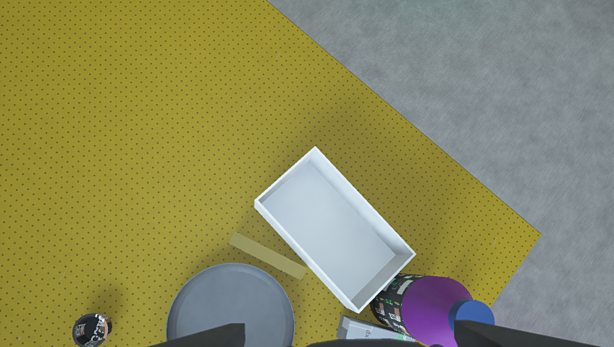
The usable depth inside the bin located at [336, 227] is 59mm.
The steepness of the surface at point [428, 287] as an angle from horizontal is 66°.
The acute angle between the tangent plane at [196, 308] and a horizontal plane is 0°.
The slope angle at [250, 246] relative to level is 0°.
